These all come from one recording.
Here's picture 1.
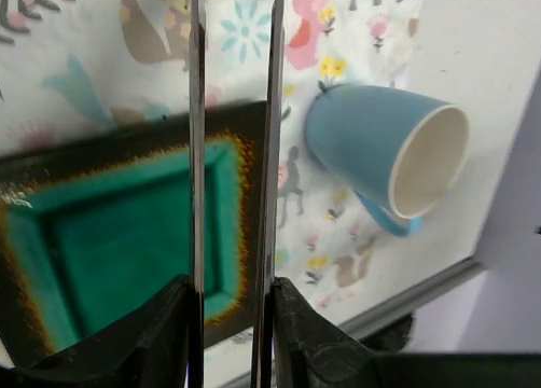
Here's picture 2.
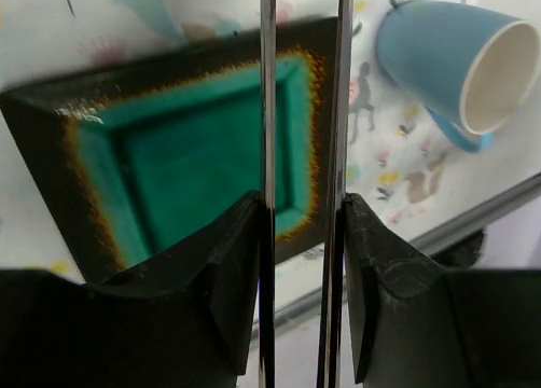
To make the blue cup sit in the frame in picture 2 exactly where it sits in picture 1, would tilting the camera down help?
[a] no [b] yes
a
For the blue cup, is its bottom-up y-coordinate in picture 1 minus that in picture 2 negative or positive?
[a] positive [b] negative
b
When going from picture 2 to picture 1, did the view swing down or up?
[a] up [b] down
a
